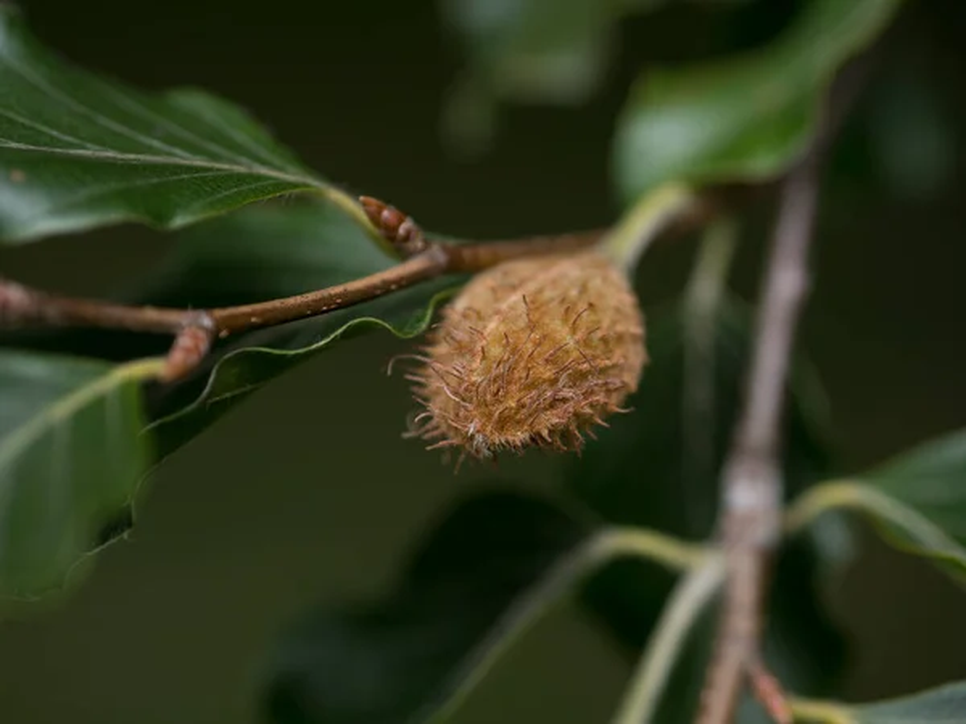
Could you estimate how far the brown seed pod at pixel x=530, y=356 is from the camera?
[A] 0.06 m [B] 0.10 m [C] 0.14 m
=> [C] 0.14 m
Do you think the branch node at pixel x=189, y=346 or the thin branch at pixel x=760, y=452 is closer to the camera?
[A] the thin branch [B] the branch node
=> [B] the branch node
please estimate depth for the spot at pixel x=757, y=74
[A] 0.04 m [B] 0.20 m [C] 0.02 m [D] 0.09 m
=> [B] 0.20 m
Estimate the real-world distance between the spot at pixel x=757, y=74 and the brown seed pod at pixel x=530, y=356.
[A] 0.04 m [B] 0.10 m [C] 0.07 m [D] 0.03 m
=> [C] 0.07 m
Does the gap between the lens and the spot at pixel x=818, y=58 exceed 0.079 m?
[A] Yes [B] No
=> [A] Yes
